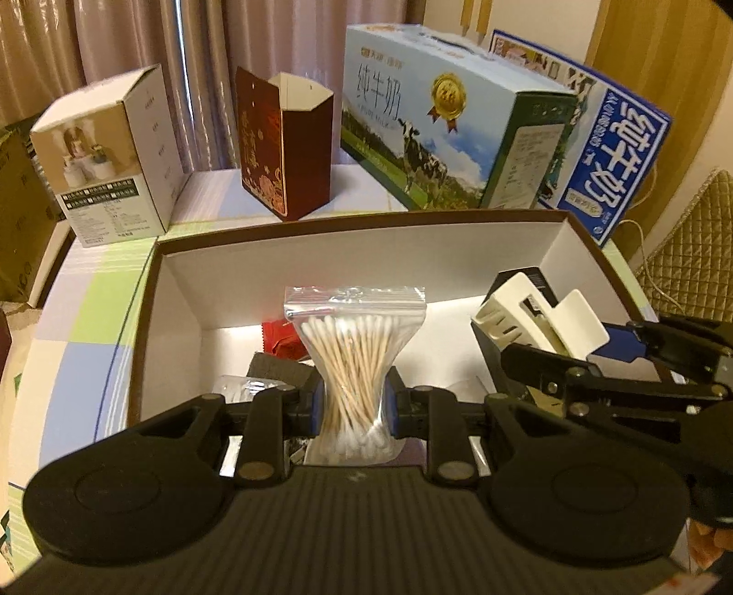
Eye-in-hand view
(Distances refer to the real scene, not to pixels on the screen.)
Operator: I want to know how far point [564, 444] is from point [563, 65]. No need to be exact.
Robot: 18in
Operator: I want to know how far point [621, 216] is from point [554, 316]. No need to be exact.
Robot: 13in
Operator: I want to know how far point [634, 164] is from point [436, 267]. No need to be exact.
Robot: 12in
